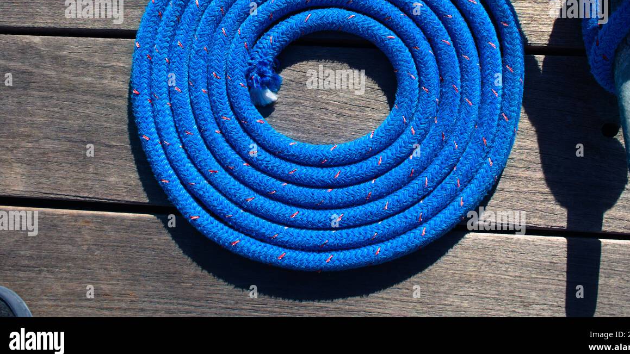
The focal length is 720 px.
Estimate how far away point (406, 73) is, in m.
0.521
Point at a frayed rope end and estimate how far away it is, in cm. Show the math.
Pixel: (264, 82)
Edges: (261, 60), (265, 105)
Span in the image = √((265 - 261)² + (105 - 60)²) = 45 px
Real span ≈ 3.3 cm
Distance from the camera = focal length · real span / span in the image = 720 · 3.3 / 45 = 52.8 cm
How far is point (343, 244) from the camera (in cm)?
50.9
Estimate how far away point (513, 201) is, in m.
0.523
